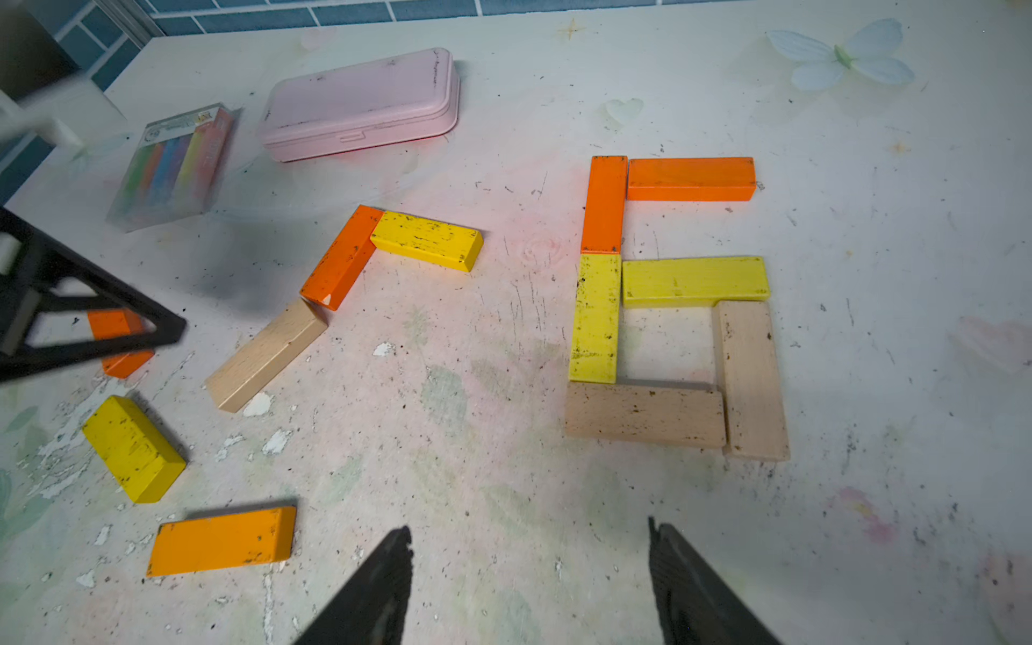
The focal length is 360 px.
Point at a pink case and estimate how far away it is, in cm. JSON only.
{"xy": [360, 104], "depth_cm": 34.6}
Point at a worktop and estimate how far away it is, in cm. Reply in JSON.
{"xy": [503, 446], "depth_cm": 23.2}
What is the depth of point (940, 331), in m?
0.216
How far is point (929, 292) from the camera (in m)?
0.226
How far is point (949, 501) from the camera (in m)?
0.185
